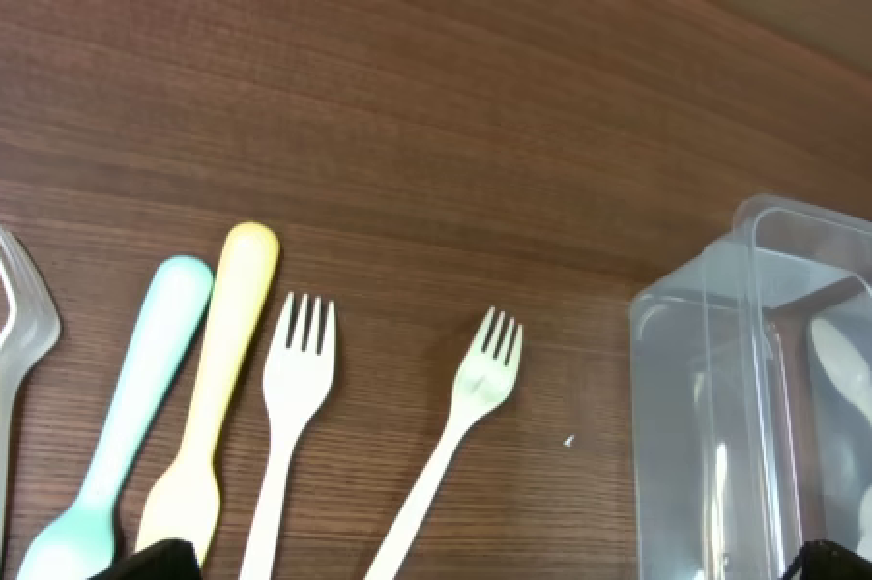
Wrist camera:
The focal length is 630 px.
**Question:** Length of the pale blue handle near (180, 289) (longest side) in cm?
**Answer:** 10.1

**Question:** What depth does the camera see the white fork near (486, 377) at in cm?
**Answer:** 28.9

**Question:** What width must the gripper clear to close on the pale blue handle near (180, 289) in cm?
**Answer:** 1.7

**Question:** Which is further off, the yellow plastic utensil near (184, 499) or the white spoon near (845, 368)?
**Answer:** white spoon

